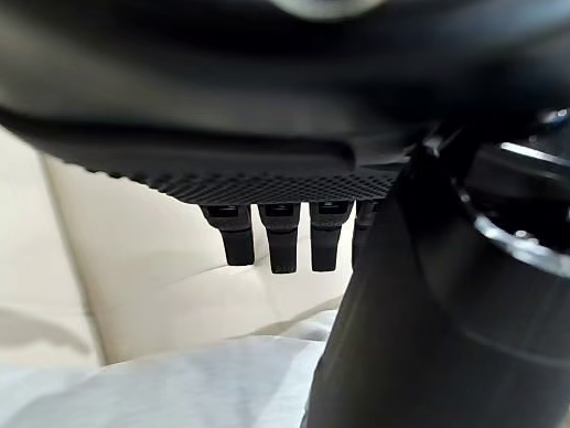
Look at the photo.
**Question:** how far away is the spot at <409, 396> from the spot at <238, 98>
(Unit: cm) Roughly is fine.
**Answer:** Roughly 6 cm

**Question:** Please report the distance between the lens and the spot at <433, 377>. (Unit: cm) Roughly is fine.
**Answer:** Roughly 6 cm

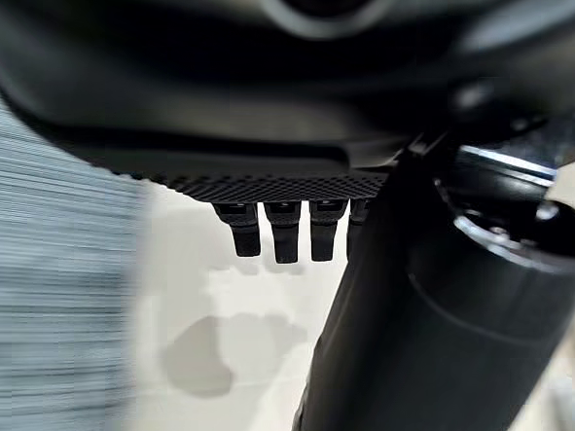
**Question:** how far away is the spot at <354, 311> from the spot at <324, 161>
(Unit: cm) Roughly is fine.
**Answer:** Roughly 4 cm

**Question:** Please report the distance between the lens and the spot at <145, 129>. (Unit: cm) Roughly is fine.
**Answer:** Roughly 6 cm

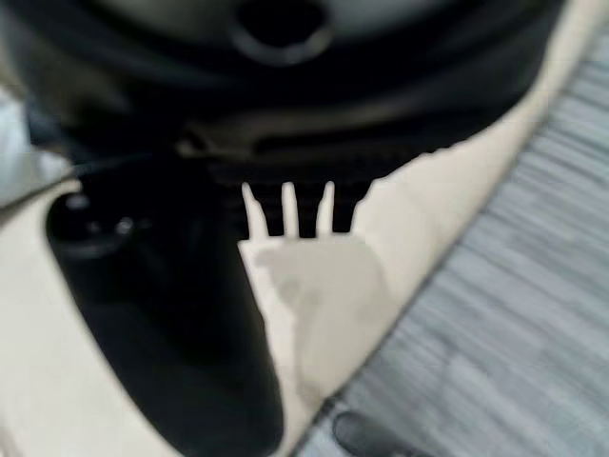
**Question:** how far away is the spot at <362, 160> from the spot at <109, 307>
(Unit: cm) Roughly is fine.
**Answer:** Roughly 6 cm

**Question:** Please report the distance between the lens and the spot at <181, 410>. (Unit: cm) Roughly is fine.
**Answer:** Roughly 8 cm

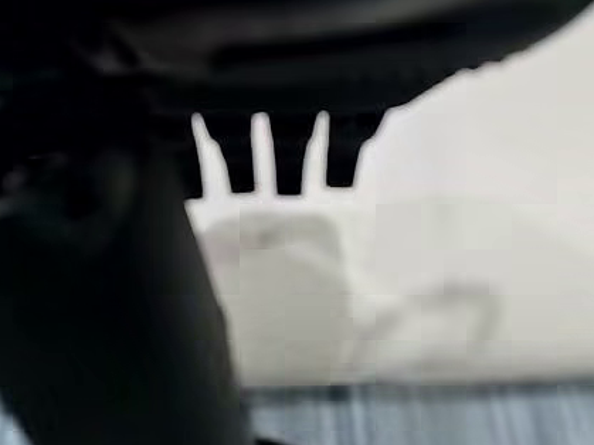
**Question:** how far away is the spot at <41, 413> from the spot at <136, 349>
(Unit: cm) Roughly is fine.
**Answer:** Roughly 2 cm

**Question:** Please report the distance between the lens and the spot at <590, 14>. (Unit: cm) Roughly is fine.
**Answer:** Roughly 27 cm

